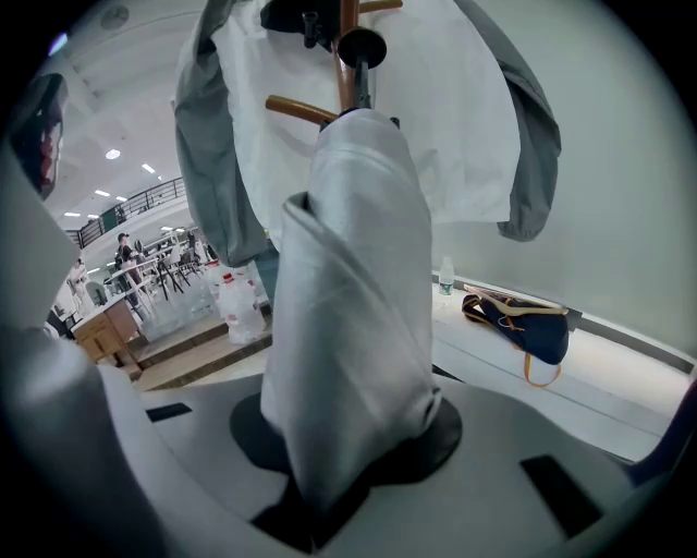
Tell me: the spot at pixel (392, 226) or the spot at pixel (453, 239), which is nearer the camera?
The spot at pixel (392, 226) is closest.
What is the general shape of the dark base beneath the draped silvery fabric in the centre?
Rounded, like a disc
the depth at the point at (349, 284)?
About 2.6 in from the camera.
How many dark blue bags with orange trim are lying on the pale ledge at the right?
One
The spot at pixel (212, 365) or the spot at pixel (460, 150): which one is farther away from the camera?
The spot at pixel (212, 365), I'd say.
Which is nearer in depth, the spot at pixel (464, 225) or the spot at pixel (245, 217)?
The spot at pixel (245, 217), it seems.
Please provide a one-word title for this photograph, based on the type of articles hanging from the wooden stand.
Clothing
